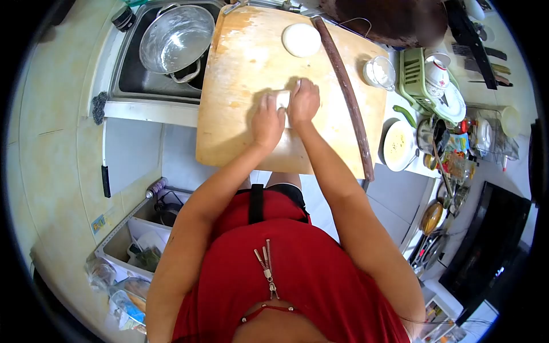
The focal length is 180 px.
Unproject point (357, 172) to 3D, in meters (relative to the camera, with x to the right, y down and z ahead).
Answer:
(0.293, 0.037, 0.580)

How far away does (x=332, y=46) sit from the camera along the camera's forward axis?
16.66 inches

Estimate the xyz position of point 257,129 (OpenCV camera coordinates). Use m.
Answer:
(-0.042, -0.077, 0.412)

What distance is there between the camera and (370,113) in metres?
0.530

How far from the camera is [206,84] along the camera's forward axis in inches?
17.05

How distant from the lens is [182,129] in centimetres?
114.0

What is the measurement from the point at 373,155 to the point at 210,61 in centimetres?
62.5

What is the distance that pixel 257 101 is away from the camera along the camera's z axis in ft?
1.542

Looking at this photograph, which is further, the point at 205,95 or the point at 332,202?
the point at 205,95

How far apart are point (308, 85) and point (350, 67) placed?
0.694ft

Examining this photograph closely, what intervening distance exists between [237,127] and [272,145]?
0.130 metres

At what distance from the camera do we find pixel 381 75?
1.530 ft

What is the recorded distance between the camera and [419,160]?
66.0cm

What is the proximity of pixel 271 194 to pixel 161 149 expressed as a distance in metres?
1.081

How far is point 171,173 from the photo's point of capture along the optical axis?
1.211m

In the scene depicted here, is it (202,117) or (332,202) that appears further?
(202,117)

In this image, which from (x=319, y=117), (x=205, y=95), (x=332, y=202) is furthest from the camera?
(x=319, y=117)

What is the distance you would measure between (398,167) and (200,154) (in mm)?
770

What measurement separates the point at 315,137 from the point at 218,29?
1.386 ft

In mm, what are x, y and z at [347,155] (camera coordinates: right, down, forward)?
(243, -21, 559)

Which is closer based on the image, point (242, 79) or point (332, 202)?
point (332, 202)

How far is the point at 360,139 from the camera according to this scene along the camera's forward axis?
52.6 centimetres

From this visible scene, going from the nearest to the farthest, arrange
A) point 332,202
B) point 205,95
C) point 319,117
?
point 332,202, point 205,95, point 319,117
